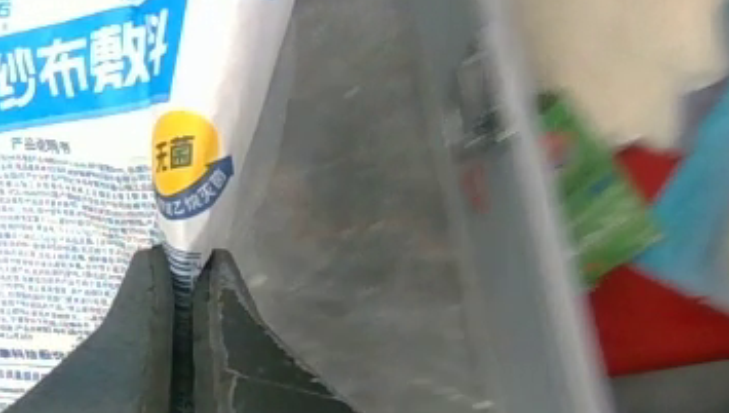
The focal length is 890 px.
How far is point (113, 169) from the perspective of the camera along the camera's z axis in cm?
14.4

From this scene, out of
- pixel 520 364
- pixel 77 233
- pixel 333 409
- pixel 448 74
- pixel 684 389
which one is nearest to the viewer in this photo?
pixel 333 409

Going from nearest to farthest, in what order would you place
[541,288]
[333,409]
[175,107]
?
[333,409], [175,107], [541,288]

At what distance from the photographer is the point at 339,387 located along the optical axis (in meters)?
0.322

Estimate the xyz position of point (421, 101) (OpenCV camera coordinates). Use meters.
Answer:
(0.020, -0.040, 0.343)

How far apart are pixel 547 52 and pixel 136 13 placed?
0.695 feet

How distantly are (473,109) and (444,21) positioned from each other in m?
0.062

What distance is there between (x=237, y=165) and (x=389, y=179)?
0.209 metres

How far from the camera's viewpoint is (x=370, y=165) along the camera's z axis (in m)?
0.338

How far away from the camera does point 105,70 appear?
0.139 metres

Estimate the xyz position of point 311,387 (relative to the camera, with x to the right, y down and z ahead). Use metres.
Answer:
(-0.006, 0.018, 0.090)

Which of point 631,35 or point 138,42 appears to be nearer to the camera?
point 138,42

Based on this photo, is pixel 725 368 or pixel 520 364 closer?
pixel 520 364

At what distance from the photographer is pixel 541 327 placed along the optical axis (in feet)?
0.756

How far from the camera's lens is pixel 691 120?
12.88 inches

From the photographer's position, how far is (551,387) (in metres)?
0.228

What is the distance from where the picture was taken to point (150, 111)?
0.442 ft

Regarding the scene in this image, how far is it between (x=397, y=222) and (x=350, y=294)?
32mm

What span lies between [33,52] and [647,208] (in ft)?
0.699

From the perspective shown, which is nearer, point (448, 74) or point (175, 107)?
point (175, 107)

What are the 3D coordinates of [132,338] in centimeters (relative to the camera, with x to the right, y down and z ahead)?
(-2.6, 1.5, 9.9)

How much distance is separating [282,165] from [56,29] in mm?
197

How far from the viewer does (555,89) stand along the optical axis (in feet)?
0.969
